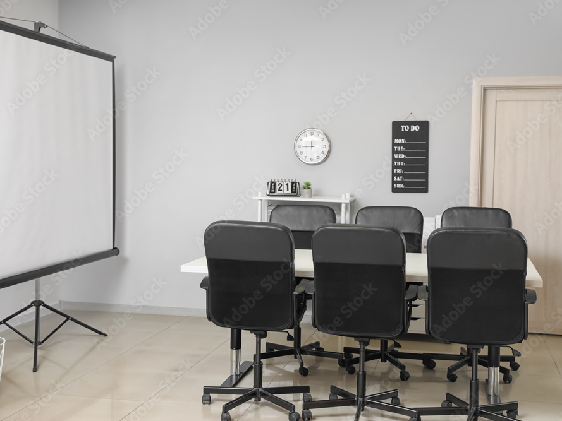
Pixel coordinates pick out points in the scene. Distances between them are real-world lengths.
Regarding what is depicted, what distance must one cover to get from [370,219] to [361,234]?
161 centimetres

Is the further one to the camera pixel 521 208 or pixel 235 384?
pixel 521 208

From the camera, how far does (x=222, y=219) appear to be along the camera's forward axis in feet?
17.4

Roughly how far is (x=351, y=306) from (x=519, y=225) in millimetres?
2446

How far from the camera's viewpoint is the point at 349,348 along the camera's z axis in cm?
389

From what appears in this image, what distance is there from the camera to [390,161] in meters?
4.92

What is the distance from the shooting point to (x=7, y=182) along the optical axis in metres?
3.83

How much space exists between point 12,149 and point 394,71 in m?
3.03

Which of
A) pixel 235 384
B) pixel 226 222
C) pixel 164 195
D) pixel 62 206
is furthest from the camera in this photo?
pixel 164 195

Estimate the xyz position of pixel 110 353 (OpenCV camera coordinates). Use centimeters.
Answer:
(-124, 105, 422)

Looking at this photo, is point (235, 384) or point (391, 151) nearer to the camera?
point (235, 384)

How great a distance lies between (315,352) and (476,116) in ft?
7.73

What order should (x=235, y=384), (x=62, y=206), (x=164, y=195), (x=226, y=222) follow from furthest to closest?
(x=164, y=195) > (x=62, y=206) > (x=235, y=384) > (x=226, y=222)

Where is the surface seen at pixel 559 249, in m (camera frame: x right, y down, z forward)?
(2.28, 0.32, 4.67)

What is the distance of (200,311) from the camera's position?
210 inches

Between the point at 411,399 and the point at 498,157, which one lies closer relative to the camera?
the point at 411,399

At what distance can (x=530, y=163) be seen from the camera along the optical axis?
467 centimetres

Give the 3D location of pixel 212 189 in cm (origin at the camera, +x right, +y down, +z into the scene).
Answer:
(-63, -20, 527)

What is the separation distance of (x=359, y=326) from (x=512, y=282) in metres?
0.78

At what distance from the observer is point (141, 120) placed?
211 inches

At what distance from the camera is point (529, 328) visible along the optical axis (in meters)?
4.81

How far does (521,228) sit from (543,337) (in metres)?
0.90

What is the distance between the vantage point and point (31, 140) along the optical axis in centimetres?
406
